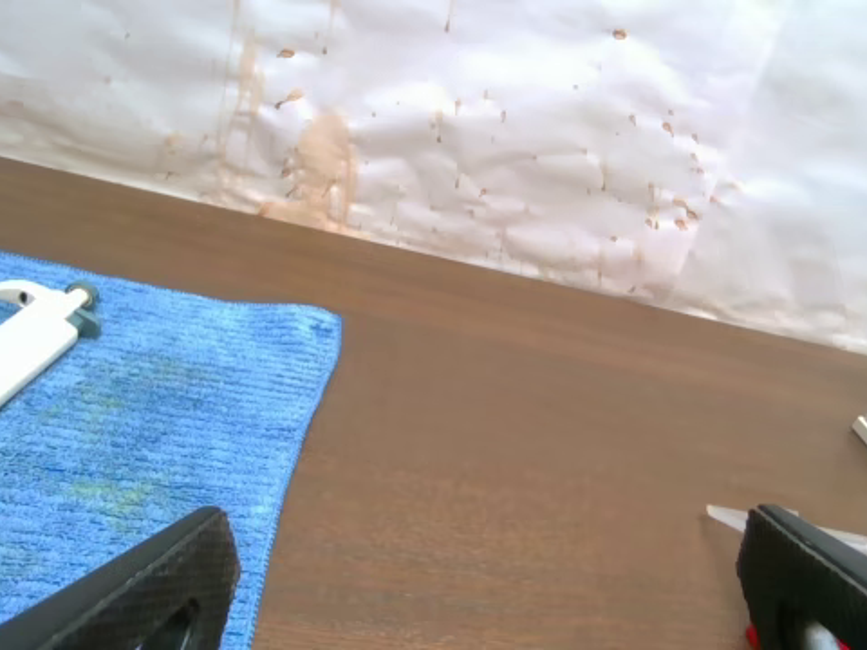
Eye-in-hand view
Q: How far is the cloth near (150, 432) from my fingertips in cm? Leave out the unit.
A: 28.0
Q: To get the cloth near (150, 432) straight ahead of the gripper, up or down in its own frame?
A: down
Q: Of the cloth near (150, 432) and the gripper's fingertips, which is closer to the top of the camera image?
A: the cloth near (150, 432)
